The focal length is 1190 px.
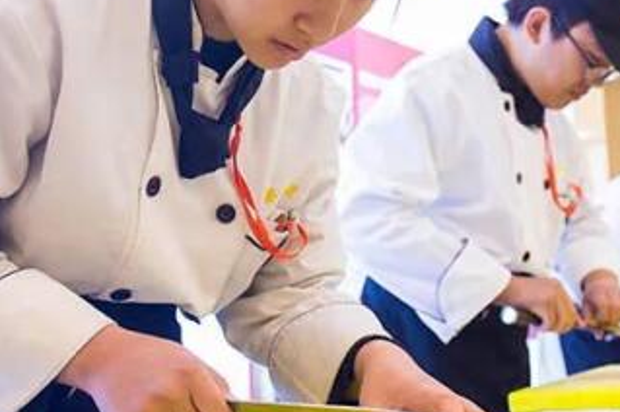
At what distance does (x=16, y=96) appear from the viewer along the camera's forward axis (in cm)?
119

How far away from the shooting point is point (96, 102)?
124 cm

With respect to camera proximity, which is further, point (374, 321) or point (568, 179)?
point (568, 179)

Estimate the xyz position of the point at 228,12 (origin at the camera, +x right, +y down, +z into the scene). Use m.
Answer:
(-0.09, -0.21, 1.30)

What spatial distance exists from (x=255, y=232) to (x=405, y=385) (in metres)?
0.25

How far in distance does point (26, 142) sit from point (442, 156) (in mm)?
1372

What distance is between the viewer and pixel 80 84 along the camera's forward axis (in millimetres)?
1230

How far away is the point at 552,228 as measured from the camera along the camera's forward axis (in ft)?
8.84

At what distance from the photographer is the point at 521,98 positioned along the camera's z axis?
2.58 meters

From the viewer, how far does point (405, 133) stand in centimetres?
242

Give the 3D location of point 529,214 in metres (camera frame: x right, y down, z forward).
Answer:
(0.48, 0.02, 2.57)

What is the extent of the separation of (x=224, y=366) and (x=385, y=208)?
143cm

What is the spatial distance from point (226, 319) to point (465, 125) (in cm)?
106

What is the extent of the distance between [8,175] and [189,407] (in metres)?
0.33

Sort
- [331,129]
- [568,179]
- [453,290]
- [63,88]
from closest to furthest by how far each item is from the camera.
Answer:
[63,88] → [331,129] → [453,290] → [568,179]

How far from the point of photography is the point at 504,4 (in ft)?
8.71

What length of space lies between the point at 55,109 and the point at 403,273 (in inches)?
49.4

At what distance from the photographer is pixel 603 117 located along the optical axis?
8916 mm

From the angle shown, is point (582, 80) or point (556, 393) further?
point (582, 80)

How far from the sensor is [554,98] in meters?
2.55

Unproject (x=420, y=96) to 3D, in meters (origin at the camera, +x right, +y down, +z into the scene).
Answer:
(0.23, -0.23, 2.47)

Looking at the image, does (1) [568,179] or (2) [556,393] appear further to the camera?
(1) [568,179]

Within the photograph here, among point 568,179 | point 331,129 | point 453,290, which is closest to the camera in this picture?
point 331,129
